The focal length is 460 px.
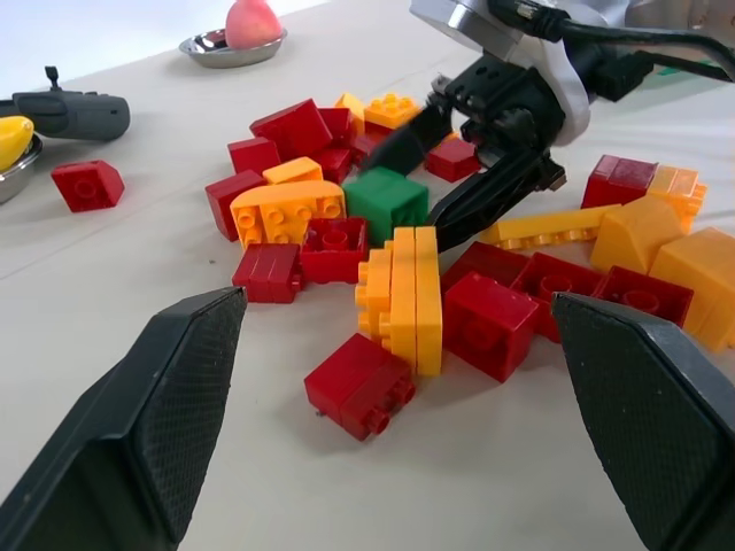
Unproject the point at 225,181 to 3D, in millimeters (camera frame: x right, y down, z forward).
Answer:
(-91, -61, 290)

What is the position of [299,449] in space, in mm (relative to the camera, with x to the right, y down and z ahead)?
(-27, 68, 178)

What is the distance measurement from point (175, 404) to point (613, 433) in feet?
0.232

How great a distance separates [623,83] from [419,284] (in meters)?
0.143

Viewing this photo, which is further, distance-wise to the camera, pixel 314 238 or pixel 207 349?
pixel 314 238

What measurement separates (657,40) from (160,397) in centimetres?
21.3

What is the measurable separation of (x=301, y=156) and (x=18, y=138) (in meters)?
0.229

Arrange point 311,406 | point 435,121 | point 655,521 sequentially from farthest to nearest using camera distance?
point 435,121
point 311,406
point 655,521

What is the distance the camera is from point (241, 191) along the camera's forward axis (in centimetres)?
27.7

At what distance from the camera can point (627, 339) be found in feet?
0.246

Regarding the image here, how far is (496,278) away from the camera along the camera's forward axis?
0.216m

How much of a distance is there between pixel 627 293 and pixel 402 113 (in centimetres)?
20.8

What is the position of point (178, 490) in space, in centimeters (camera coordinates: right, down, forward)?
(-2.9, 3.2, 6.8)

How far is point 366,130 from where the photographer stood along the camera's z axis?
0.354 metres

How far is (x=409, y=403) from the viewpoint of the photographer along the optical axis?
192mm

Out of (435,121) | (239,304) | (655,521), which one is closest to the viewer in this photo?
(655,521)

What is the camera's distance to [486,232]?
0.255 m

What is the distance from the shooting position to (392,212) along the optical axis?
0.242m

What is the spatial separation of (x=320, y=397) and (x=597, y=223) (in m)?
0.176

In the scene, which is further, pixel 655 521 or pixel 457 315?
pixel 457 315

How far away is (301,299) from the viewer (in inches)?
9.79

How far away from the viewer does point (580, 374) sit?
88mm

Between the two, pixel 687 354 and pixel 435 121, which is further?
pixel 435 121
